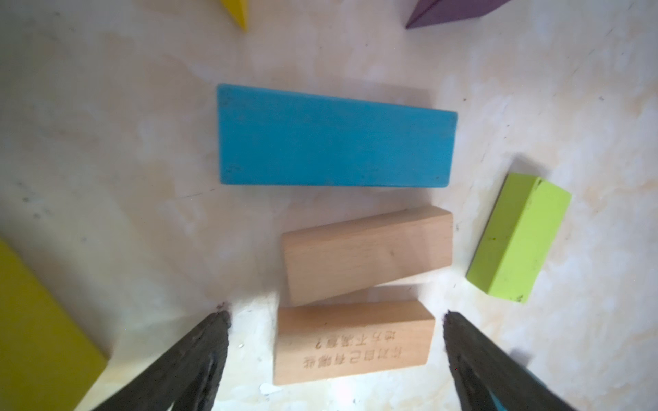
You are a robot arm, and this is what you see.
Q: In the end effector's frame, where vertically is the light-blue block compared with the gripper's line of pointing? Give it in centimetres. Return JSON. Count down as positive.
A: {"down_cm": -7.0}
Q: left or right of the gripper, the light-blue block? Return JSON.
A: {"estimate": "left"}
